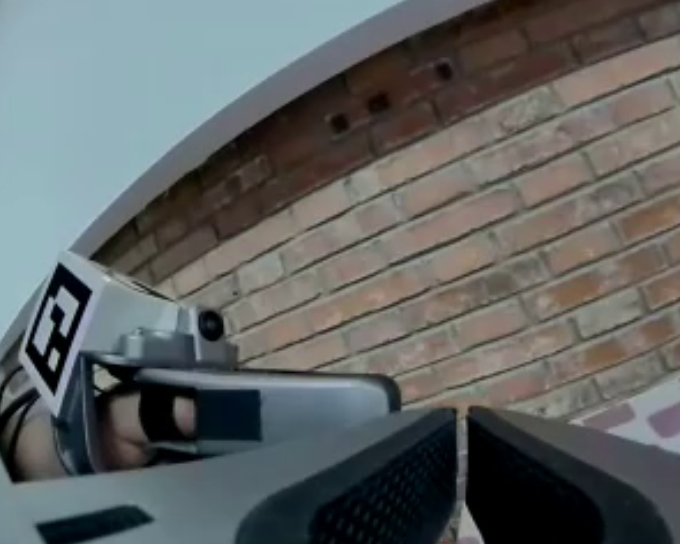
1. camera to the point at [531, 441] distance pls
~7.6 cm
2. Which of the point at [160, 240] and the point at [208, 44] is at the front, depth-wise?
the point at [208, 44]
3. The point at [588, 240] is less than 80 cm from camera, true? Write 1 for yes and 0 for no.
1
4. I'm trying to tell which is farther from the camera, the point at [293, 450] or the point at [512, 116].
the point at [512, 116]
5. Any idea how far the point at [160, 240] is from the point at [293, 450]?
~84.6 cm
